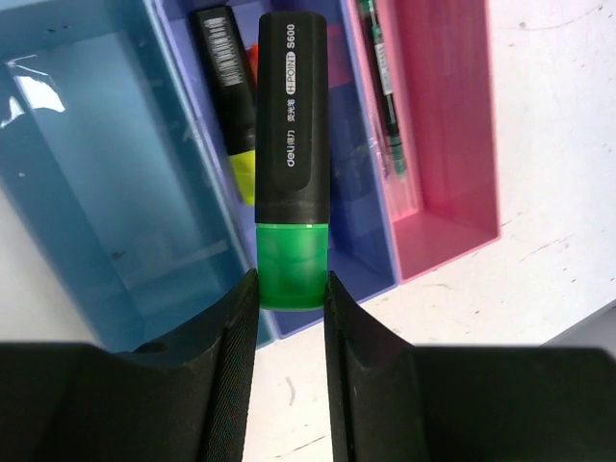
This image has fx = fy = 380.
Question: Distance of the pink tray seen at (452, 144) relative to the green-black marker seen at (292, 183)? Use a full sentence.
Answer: In the real scene, the green-black marker seen at (292, 183) and the pink tray seen at (452, 144) are separated by 15.1cm, point to point.

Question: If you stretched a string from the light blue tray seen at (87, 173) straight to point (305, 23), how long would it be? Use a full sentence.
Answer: Measured in 3D, the distance from the light blue tray seen at (87, 173) to point (305, 23) is 14.6cm.

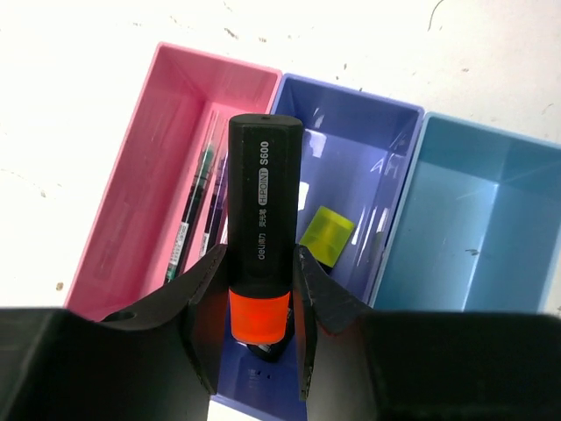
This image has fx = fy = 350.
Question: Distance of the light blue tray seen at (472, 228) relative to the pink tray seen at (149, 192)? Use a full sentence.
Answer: In the real scene, the pink tray seen at (149, 192) and the light blue tray seen at (472, 228) are separated by 21.3cm, point to point.

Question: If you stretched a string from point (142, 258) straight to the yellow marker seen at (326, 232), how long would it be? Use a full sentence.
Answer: Measured in 3D, the distance from point (142, 258) to the yellow marker seen at (326, 232) is 12.9cm.

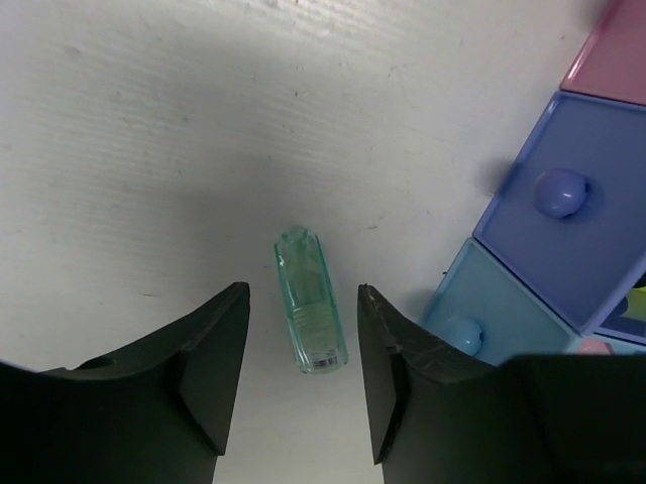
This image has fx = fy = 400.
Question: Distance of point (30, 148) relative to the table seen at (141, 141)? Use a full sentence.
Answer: In the real scene, the table seen at (141, 141) and point (30, 148) are separated by 3.9cm, point to point.

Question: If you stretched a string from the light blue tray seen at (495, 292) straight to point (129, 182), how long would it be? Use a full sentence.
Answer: Measured in 3D, the distance from the light blue tray seen at (495, 292) to point (129, 182) is 15.9cm.

